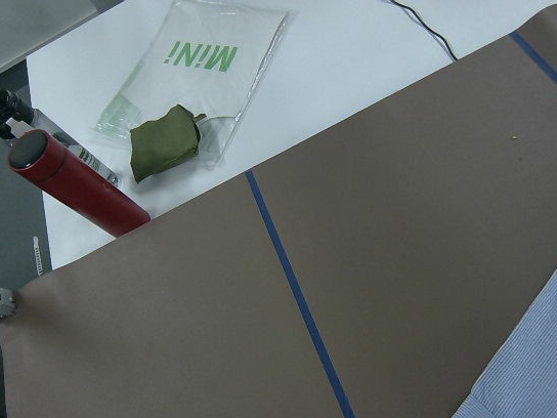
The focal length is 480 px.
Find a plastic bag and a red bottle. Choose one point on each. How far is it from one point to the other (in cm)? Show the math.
Plastic bag: pixel (204, 64), depth ≈ 91.7 cm
Red bottle: pixel (37, 158), depth ≈ 59.7 cm
Gap in the image plane ≈ 27.4 cm
Depth gap = 91.7 - 59.7 = 32.0 cm
Straight-line distance = √(gap in the image plane² + depth gap²) = √(27.4² + 32.0²) = 42.1 cm
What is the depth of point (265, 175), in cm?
64.2
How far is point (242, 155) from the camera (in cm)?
80.3
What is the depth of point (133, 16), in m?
1.037
